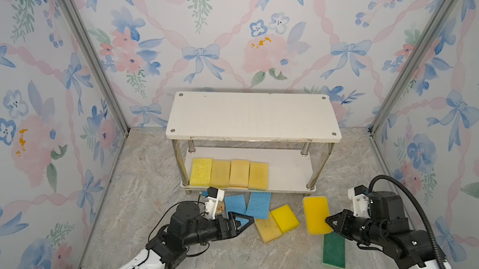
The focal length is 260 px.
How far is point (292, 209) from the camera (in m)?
0.970
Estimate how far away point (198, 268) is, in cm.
83.8
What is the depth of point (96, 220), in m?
0.991
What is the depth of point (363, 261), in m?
0.853
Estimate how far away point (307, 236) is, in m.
0.903
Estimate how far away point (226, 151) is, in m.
1.055
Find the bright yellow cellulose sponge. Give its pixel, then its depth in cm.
(201, 170), 98.6 cm
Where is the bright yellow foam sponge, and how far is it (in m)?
(284, 216), 0.933 m
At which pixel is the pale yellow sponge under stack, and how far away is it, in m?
(269, 230), 0.901 m
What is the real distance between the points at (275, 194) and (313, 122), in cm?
35.1
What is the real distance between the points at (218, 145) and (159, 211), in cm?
38.8
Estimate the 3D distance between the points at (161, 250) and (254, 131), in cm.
39.3
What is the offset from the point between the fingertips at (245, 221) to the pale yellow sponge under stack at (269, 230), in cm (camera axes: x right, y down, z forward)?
8.7, 6.7, 14.3
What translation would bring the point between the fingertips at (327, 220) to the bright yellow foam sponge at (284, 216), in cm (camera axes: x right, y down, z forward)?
-9.5, 2.8, 16.5
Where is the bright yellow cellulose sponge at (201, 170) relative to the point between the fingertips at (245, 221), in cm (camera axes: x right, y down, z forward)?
-15.8, -13.4, 22.8
